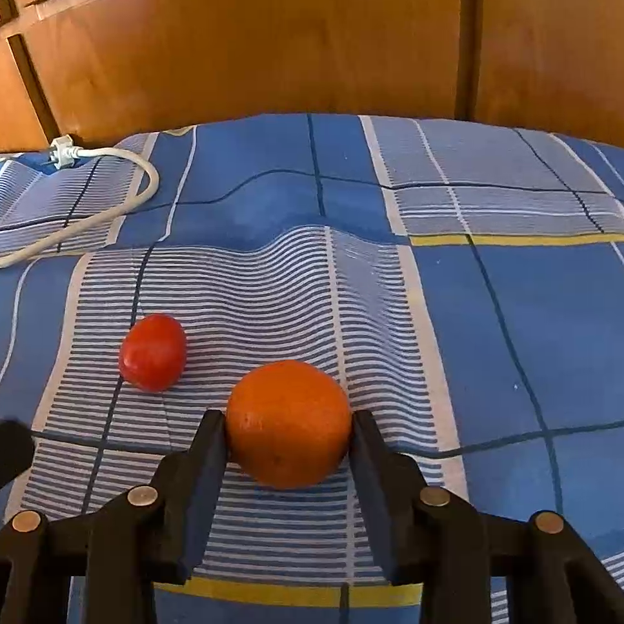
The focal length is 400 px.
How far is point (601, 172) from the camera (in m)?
0.221
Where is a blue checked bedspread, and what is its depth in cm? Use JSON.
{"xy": [586, 348], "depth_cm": 13.7}
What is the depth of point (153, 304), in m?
0.176
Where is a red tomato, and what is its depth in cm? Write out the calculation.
Position in the image: (154, 352)
Endpoints: (140, 390), (168, 315)
Apparent size = √((168 − 140)² + (390 − 315)²) = 80 px
Actual size ≈ 3.1 cm
Depth = focal length × actual size ÷ apparent size = 400 × 3.1 ÷ 80 = 15.5 cm
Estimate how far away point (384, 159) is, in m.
0.237
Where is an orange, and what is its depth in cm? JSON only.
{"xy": [290, 422], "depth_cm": 10.3}
